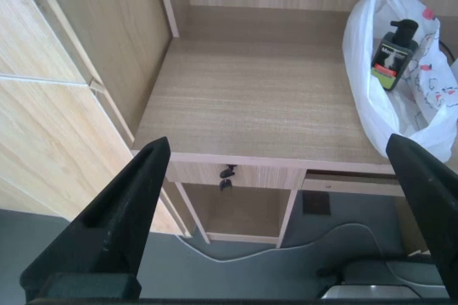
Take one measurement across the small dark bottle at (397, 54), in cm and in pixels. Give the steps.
Actual size ~ 6.1 cm
Endpoints: (379, 45), (409, 60)
Apparent size = sqrt((409 - 379)**2 + (60 - 45)**2) = 34 px
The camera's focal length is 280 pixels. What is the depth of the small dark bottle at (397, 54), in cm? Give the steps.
Distance from the camera = focal length * actual size / apparent size = 280 * 6.1 / 34 = 50.2 cm
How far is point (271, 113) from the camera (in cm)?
53.8
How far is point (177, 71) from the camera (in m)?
0.600
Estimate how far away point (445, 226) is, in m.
0.089
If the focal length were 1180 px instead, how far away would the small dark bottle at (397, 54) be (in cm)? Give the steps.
Distance from the camera = focal length * actual size / apparent size = 1180 * 6.1 / 34 = 211.7 cm
